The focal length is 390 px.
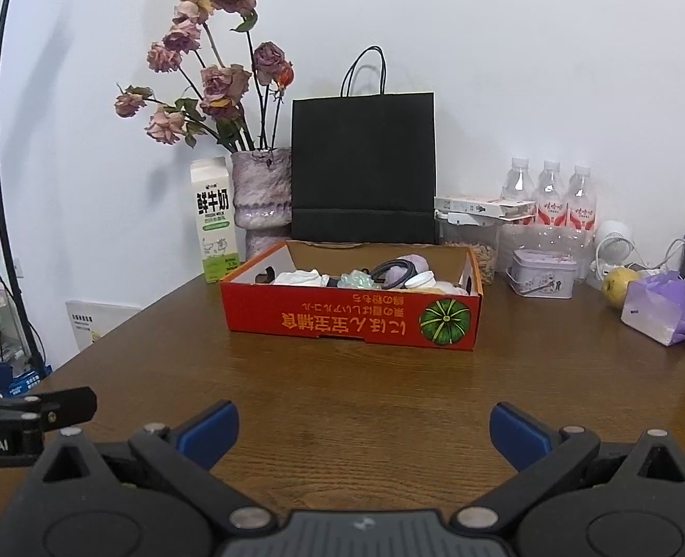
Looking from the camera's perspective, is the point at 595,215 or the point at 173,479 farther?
the point at 595,215

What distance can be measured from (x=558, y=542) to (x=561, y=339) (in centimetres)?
47.9

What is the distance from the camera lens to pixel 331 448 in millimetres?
294

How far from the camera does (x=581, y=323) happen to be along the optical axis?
0.486m

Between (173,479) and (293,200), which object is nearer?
(173,479)

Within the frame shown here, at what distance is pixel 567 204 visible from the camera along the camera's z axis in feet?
2.014

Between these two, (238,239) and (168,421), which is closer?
(168,421)

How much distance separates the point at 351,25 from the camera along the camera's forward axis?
65.4 centimetres

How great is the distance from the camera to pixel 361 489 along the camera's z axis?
9.84 inches

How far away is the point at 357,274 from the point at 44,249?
4.168 feet

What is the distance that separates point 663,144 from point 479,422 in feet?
2.279

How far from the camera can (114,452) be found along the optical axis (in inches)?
2.87

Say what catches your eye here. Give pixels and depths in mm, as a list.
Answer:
- yellowish fruit (616, 285): 502 mm
- red box (354, 317): 454 mm
- purple packet (664, 310): 398 mm
- small tin (544, 273): 568 mm

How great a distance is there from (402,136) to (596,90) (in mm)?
407

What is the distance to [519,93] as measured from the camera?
24.07 inches

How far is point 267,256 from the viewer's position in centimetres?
61.9

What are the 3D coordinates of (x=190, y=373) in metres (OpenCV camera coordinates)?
(-0.177, 0.106, 0.413)

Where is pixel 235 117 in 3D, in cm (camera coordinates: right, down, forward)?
(-18.5, -27.8, 60.8)
